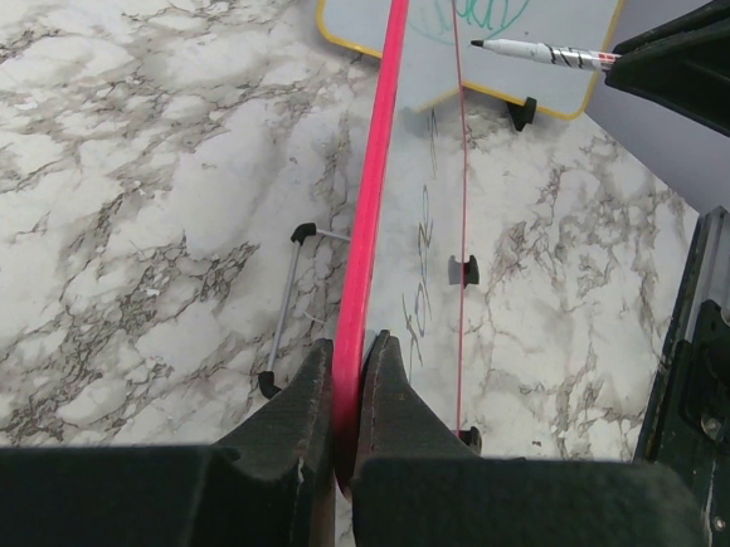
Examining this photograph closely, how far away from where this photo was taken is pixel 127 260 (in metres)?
0.383

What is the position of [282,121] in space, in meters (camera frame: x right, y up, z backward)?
(-0.077, 0.142, -0.513)

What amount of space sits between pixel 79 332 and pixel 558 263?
45.8cm

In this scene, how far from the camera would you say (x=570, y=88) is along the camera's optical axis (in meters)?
0.661

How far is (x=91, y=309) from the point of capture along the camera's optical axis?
0.357 metres

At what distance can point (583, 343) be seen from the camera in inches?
21.15

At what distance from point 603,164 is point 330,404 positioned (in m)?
0.729

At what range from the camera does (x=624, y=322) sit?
58.2 centimetres

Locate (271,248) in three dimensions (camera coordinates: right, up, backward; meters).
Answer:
(-0.075, 0.020, -0.438)

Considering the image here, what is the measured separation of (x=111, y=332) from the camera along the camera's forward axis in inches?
14.00

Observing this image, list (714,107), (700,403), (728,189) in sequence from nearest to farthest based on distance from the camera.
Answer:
(714,107) → (700,403) → (728,189)

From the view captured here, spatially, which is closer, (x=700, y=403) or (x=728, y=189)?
(x=700, y=403)

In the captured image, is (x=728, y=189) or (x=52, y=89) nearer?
(x=52, y=89)

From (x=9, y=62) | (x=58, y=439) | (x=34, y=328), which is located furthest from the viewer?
(x=9, y=62)

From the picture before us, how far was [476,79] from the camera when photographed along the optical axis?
0.633 m

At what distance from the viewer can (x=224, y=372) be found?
37.2 cm

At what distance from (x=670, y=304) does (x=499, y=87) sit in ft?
1.082

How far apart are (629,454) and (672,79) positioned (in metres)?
0.354

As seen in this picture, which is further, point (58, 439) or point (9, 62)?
point (9, 62)

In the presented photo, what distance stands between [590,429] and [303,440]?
0.472 metres

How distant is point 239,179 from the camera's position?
458 millimetres

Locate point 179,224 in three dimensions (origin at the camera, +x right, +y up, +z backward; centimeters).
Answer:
(-14.0, 3.7, -41.4)

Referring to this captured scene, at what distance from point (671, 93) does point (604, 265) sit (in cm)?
36.5
